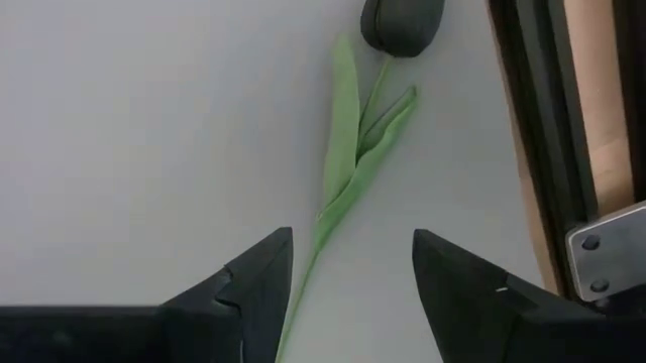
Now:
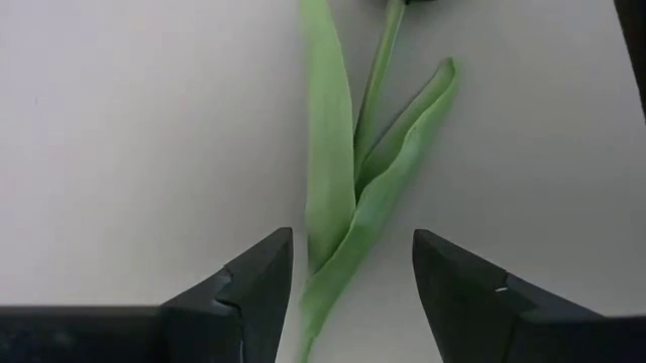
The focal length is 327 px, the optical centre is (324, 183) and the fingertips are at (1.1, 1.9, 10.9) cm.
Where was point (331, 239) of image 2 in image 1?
[338, 187]
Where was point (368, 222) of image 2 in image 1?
[361, 180]
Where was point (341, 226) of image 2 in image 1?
[345, 180]
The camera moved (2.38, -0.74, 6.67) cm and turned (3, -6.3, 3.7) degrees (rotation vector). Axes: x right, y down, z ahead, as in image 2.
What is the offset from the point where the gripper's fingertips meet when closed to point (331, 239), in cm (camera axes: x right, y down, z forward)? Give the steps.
In image 1: (338, 187)
Lens distortion: small
Corrected for the turn = (338, 187) rotated by (-3, 6.3, -3.7) degrees = (375, 202)
Disparity in x = 375 − 331 = 44 px
Pixels from centre = 375 − 324 = 51 px
Depth = (focal length × move right − pixels from centre × move ahead) / disparity = (327 × 2.38 − 51 × 6.67) / 44 = (778.26 − 340.17) / 44 = 438.09 / 44 = 10.0 cm
Right of the camera = (x − centre x) × depth / focal length = (331 − 324) × 10.0 / 327 = 0.2 cm
Down from the camera = (y − centre y) × depth / focal length = (239 − 183) × 10.0 / 327 = 1.7 cm
Offset = (right, down, depth) − fingertips = (0.2, 1.7, 10.0) − (1.1, 1.9, 10.9) = (-0.9, -0.2, -0.9) cm
Between the fingers? yes
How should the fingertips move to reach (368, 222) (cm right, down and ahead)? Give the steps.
In image 1: (361, 180)
Lens distortion: small
Corrected for the turn = (361, 180) rotated by (-3, 6.3, -3.7) degrees = (398, 194)
Disparity in x = 398 − 368 = 30 px
Pixels from centre = 398 − 324 = 74 px
Depth = (focal length × move right − pixels from centre × move ahead) / disparity = (327 × 2.38 − 74 × 6.67) / 30 = (778.26 − 493.58) / 30 = 284.68 / 30 = 9.5 cm
Right of the camera = (x − centre x) × depth / focal length = (368 − 324) × 9.5 / 327 = 1.3 cm
Down from the camera = (y − centre y) × depth / focal length = (222 − 183) × 9.5 / 327 = 1.1 cm
Offset = (right, down, depth) − fingertips = (1.3, 1.1, 9.5) − (1.1, 1.9, 10.9) = (0.2, -0.8, -1.4) cm
Between the fingers? maybe
